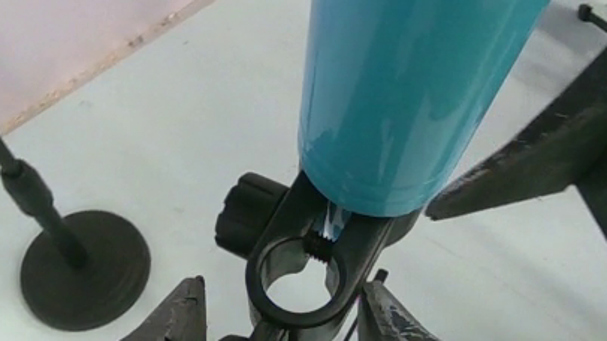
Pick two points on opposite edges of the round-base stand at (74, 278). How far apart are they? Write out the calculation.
Real size ≈ 10.7 cm
Edges: (30, 309), (139, 234)
Size in pixels = sqrt((139 - 30)^2 + (309 - 234)^2) = 132 px
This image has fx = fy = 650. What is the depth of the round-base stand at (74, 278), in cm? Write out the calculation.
Distance from the camera = focal length * real size / size in pixels = 650 * 10.7 / 132 = 52.7 cm
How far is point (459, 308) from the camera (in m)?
0.51
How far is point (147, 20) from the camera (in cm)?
71.0
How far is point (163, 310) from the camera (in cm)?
12.2
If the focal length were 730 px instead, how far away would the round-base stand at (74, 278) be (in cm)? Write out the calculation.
Distance from the camera = focal length * real size / size in pixels = 730 * 10.7 / 132 = 59.2 cm
